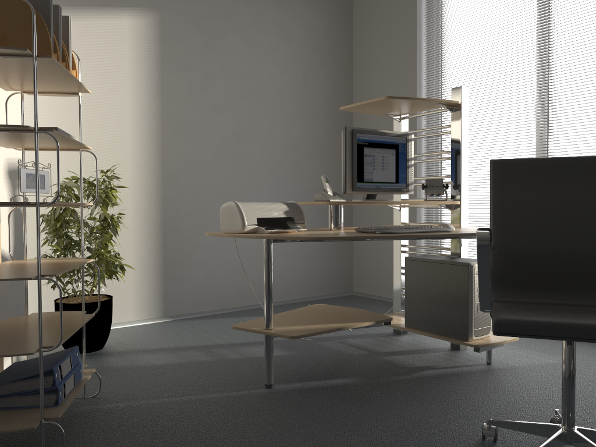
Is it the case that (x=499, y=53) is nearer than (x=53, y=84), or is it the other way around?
(x=53, y=84)

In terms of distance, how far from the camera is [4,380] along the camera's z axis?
1898 mm

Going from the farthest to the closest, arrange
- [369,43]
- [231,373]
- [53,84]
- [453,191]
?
[369,43], [453,191], [231,373], [53,84]

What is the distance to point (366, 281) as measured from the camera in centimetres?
493

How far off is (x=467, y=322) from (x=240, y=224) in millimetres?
1316

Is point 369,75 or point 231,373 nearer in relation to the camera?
point 231,373

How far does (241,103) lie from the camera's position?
4.29 meters

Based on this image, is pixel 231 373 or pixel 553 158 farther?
pixel 231 373

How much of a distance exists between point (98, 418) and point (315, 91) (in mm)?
3462

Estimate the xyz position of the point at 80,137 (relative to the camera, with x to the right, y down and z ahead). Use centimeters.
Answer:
(-97, -38, 230)

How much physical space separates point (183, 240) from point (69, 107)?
1.25 metres

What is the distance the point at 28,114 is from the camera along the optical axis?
3.36m

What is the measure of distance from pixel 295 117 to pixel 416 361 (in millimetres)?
2546

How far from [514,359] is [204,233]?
241 cm

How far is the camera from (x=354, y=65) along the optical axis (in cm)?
501

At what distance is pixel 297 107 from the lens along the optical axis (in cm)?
464

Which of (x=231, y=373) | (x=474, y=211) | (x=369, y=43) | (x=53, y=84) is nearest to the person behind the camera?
(x=53, y=84)

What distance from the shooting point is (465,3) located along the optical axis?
409 centimetres

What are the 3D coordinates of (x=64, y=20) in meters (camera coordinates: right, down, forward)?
(-0.99, -0.86, 2.19)

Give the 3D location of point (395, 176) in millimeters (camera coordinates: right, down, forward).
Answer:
(579, -282, 3064)

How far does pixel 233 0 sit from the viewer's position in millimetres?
4232

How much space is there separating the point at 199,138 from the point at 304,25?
4.98ft

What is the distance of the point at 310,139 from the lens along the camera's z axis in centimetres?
473
